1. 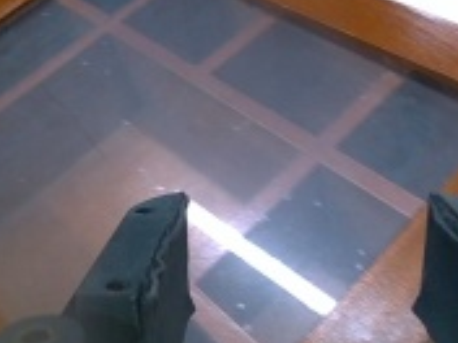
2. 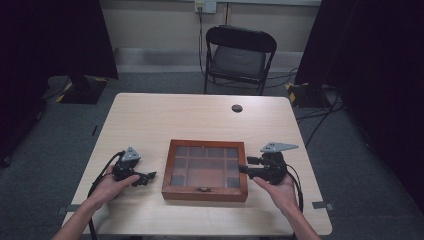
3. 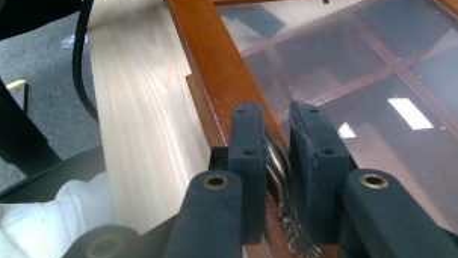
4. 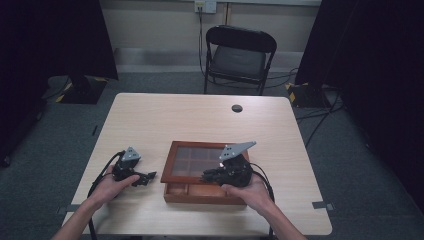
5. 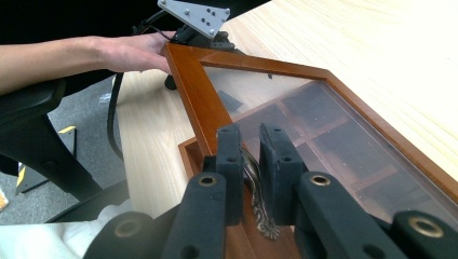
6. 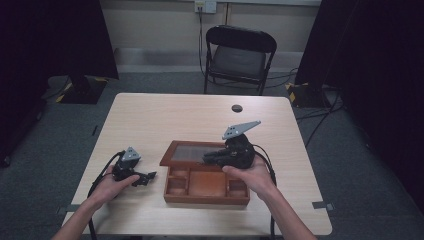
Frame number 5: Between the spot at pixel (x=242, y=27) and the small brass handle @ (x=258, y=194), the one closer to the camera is the small brass handle @ (x=258, y=194).
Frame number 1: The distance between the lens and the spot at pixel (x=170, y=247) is 86 millimeters.
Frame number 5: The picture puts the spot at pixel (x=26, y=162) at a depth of 416 millimeters.
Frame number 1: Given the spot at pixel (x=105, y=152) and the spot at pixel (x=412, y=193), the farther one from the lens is the spot at pixel (x=105, y=152).
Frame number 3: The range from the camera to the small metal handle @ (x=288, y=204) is 94 millimeters.
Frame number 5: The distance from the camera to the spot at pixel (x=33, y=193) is 1256 millimeters.
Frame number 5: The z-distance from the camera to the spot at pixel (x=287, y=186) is 79 millimeters.
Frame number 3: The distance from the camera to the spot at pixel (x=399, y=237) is 54 millimeters.
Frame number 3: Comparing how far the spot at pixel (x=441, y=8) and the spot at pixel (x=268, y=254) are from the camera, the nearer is the spot at pixel (x=268, y=254).
